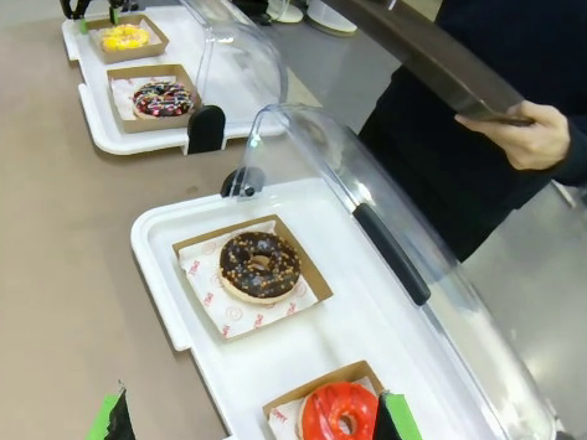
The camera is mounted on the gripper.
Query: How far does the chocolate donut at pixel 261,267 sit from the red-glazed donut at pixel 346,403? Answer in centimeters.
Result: 17.8 centimeters.
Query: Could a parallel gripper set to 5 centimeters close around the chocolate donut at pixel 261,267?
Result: No.
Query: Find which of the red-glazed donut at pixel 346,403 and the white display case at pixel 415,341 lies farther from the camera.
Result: The white display case.
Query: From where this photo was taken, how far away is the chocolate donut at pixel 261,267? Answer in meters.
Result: 0.505 meters.
